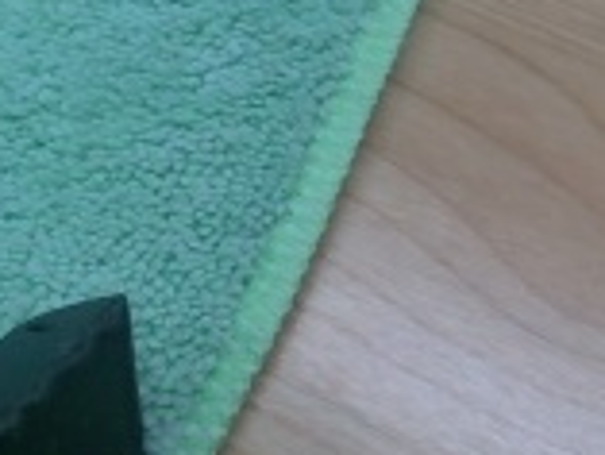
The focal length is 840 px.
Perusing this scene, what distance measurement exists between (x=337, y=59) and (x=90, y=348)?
5.7 centimetres

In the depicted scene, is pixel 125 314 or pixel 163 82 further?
pixel 163 82

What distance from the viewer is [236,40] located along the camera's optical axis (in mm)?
113

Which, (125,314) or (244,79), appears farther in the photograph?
(244,79)

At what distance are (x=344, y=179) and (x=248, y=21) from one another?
0.024 metres

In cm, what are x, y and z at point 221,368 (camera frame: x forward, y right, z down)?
(10.6, -1.0, 1.8)

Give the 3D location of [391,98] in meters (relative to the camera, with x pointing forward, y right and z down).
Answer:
(0.124, 0.013, -0.019)

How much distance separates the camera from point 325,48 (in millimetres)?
115

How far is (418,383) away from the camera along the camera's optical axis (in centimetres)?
10.5

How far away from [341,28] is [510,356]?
0.051 meters

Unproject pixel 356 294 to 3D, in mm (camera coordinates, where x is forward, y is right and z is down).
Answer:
(111, 7, 9)

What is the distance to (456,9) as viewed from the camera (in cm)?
13.1

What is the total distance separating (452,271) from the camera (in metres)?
0.111

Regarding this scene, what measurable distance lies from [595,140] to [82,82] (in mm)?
70

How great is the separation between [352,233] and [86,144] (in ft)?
0.116

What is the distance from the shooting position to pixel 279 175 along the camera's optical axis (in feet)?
0.354

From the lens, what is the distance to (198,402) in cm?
10.5

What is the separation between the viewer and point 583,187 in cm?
11.5

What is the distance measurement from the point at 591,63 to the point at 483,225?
33 mm

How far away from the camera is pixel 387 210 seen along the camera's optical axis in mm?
116
